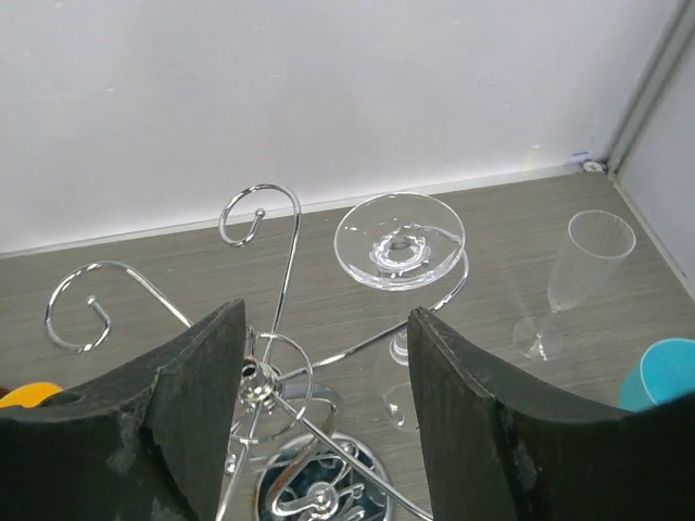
The camera sees the blue cup @ (678, 375) at a depth of 416 millimetres.
The camera sees the champagne flute @ (573, 270) at a depth of 442 millimetres.
The camera sees the surface at (23, 332) at a depth of 633 millimetres.
The camera sees the surface at (43, 136) at a depth of 589 millimetres.
The camera sees the surface at (315, 204) at a depth of 749 millimetres.
The camera sees the surface at (114, 442) at a depth of 60 millimetres.
From the lens, the surface at (124, 369) is about 92 millimetres away.
